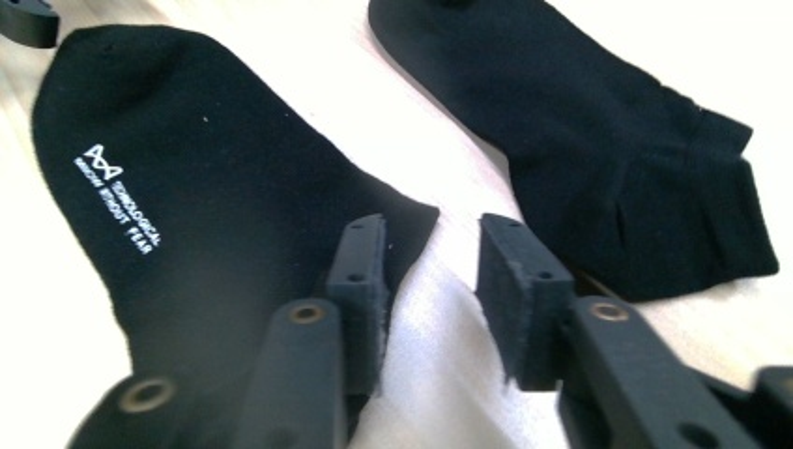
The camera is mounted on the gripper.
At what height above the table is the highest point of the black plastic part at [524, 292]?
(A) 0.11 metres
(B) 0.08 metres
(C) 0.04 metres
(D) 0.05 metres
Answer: C
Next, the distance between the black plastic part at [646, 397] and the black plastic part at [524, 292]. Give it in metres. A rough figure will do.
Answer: 0.03 metres
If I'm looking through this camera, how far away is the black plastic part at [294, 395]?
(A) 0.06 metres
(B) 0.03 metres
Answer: A
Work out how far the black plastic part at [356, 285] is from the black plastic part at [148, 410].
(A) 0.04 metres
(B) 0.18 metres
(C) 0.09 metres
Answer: A
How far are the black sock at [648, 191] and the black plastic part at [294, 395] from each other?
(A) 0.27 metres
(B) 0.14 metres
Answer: B
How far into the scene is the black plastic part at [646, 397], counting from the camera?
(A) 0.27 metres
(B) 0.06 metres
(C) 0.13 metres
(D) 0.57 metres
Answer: B
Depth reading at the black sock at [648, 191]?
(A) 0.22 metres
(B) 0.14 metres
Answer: B
